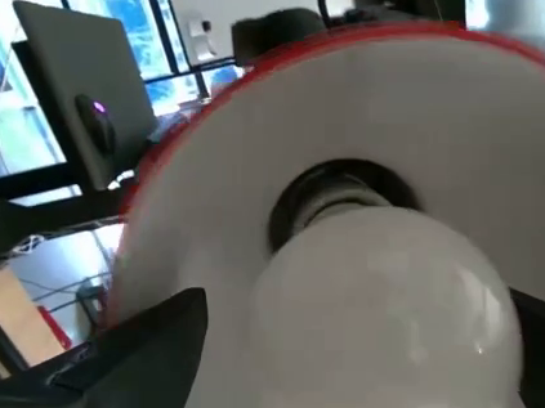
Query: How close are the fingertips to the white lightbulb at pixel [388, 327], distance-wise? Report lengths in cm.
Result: About 3.8 cm.
